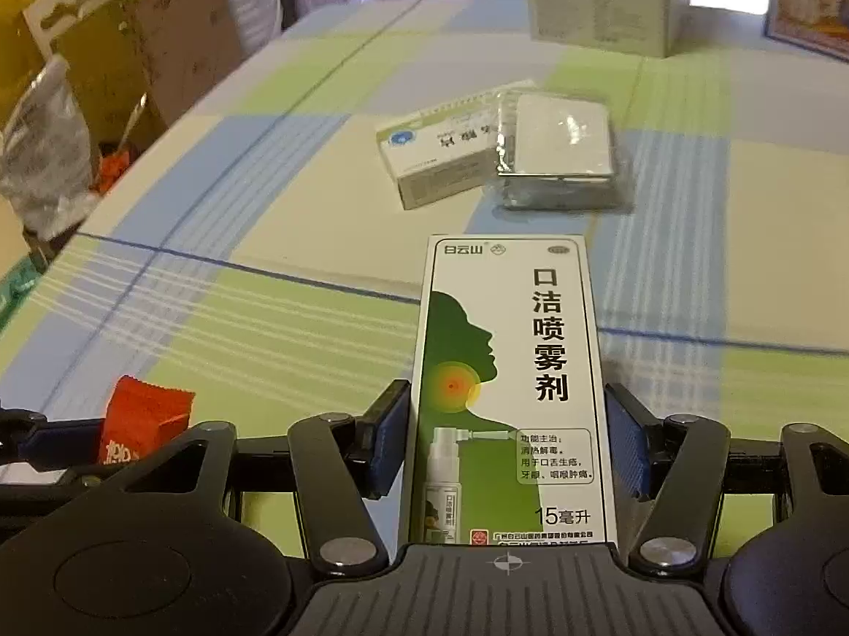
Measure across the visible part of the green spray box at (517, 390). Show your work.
Actual span: about 4.7 cm
Edge pixels: (412, 390), (602, 390)
Span in pixels = 602 - 412 = 190 px
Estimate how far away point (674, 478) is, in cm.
7.5
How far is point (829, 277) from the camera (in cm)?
24.3
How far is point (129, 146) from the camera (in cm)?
86.6
